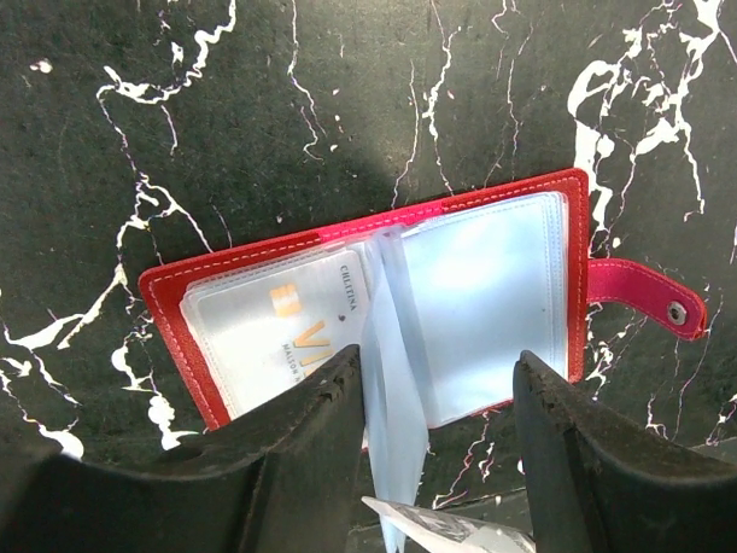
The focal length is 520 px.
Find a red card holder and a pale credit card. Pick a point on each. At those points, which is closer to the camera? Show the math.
Red card holder: pixel (603, 280), depth ≈ 22.4 cm
Pale credit card: pixel (273, 316), depth ≈ 17.5 cm
Comparison: 17.5 < 22.4
Closer: pale credit card
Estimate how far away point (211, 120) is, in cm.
15.0
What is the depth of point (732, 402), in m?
0.310
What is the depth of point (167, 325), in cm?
17.1
